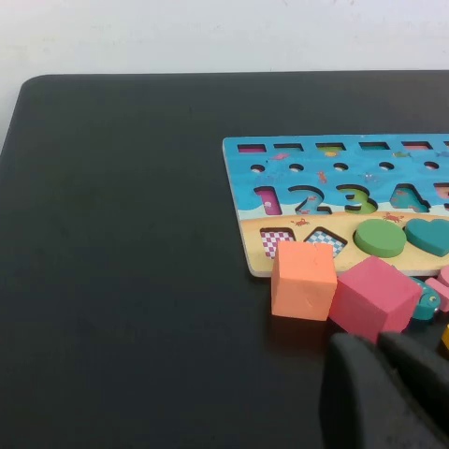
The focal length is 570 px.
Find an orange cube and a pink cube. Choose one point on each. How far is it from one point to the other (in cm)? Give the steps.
Orange cube: pixel (304, 276), depth ~ 29.4 cm
Pink cube: pixel (375, 299), depth ~ 28.2 cm
Difference in the image plane ~ 3.3 cm
Depth difference = 29.4 - 28.2 = 1.2 cm
Straight-line distance = sqrt(difference in the image plane**2 + depth difference**2) = sqrt(3.3**2 + 1.2**2) = 3.5 cm
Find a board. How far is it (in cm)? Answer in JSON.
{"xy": [300, 187], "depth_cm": 39.4}
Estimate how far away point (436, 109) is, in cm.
48.9
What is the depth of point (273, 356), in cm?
28.6
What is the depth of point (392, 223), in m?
0.348
